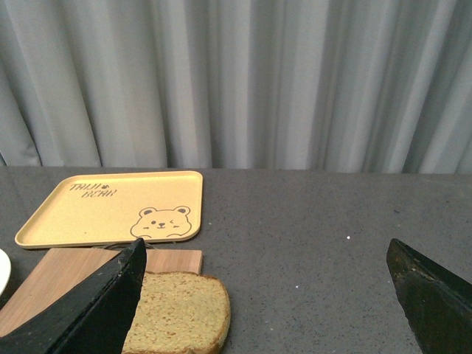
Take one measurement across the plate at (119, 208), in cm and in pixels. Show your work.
Physical size ≈ 30.9 cm
Edges: (35, 212), (200, 204)
Size in pixels = √((200 - 35)² + (212 - 204)²) = 165 px
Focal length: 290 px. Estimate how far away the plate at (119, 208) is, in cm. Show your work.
Distance from the camera = focal length × physical size / size in pixels = 290 × 30.9 / 165 = 54.3 cm
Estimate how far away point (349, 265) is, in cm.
44.6
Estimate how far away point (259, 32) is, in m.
0.58
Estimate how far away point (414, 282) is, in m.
0.09
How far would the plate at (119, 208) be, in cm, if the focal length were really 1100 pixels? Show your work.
Distance from the camera = focal length × physical size / size in pixels = 1100 × 30.9 / 165 = 206.0 cm
